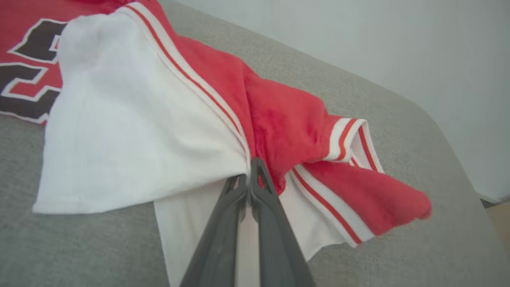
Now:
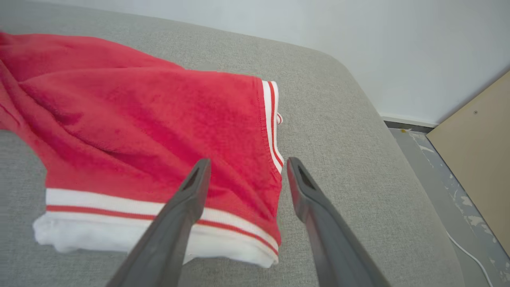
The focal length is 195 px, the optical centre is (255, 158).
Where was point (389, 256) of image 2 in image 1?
out of view
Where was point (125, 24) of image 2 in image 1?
[219, 27]
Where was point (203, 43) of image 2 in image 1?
[302, 65]
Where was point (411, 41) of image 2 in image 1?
out of view
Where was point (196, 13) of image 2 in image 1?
[282, 24]
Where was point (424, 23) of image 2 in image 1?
out of view
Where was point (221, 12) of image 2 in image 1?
[310, 27]
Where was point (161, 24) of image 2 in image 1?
[256, 33]
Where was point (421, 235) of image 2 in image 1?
out of view
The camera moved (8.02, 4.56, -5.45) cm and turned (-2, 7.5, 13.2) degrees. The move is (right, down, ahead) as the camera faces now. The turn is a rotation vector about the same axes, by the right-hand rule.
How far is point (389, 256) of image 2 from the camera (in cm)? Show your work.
Match in image 1: out of view, so can't triangulate
Depth: about 18.0 cm
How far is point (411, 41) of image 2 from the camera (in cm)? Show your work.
Match in image 1: out of view, so can't triangulate
Depth: about 58.4 cm
